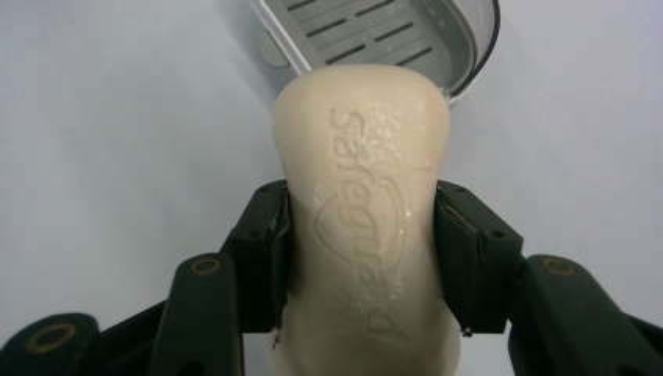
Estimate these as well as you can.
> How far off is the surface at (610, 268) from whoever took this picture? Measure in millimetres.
Close to 181 millimetres.
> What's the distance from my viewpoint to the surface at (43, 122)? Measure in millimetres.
The depth is 197 millimetres.
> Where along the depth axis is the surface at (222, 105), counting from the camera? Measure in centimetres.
That's 19.5 centimetres.
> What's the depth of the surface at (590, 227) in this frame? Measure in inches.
That's 7.2 inches.
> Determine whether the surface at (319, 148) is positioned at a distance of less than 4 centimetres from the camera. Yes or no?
no
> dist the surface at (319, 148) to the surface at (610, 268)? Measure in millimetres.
Just about 189 millimetres.
